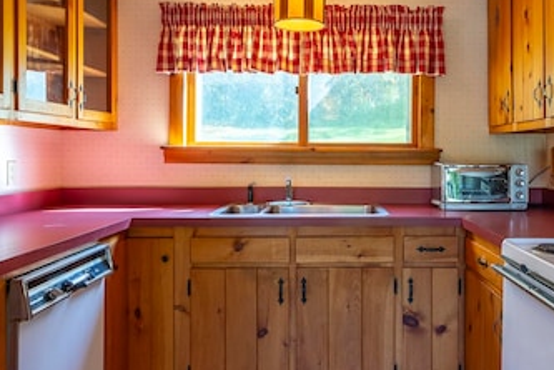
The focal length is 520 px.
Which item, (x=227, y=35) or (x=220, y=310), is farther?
(x=227, y=35)

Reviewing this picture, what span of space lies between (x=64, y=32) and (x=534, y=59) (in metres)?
2.12

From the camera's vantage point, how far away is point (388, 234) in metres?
2.32

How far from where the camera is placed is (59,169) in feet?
9.94

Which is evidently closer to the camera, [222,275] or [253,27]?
[222,275]

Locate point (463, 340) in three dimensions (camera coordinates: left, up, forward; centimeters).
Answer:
(-86, -71, 230)

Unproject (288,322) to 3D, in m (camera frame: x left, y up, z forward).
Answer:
(-0.06, -0.63, 2.38)

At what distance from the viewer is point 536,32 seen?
216 cm

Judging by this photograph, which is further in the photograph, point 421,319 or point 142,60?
point 142,60

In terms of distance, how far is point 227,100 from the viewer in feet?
10.0

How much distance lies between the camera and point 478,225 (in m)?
2.07

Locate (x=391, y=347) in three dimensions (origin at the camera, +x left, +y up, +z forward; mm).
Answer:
(-533, -743, 2339)

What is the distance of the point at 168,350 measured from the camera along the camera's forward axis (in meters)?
2.44

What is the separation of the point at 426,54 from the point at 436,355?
158 centimetres

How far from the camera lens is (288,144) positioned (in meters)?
2.98

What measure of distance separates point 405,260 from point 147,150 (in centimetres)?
160

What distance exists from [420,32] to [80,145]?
201 centimetres

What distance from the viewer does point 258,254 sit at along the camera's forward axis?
238 cm

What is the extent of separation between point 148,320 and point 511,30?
2230mm

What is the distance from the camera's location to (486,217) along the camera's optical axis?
2295mm

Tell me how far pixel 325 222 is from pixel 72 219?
3.61ft
